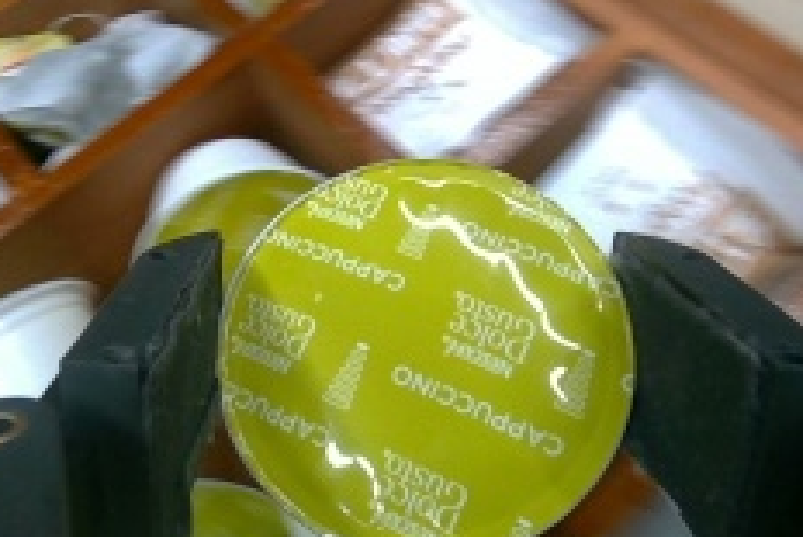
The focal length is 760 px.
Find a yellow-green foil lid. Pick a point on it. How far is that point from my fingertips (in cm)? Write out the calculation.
Where the fingertips would meet: pixel (407, 278), depth ≈ 11.2 cm
Yellow-green foil lid: pixel (427, 358), depth ≈ 8.5 cm
Ahead = object depth − fingertip depth = 8.5 − 11.2 = -2.7 cm
Right of the fingertips ≈ 0.0 cm
Down from the fingertips ≈ 0.7 cm
Total distance = √(ahead² + right² + down²) = √((-2.7)² + 0.0² + 0.7²) = 2.8 cm
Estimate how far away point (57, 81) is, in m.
0.182
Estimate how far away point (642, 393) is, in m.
0.086
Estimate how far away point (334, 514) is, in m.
0.083
